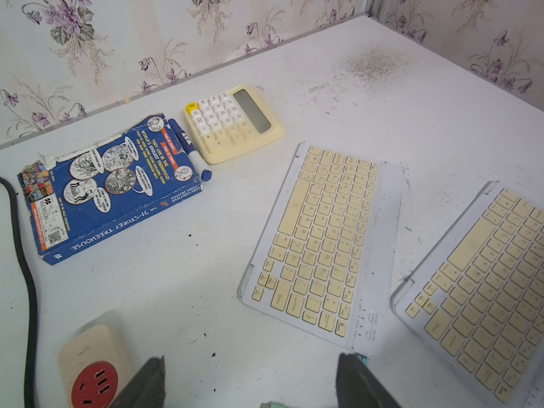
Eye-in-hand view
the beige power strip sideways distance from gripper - 135 mm to the left.
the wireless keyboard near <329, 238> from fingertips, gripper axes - 88 mm to the right, 83 mm down, 216 mm forward.
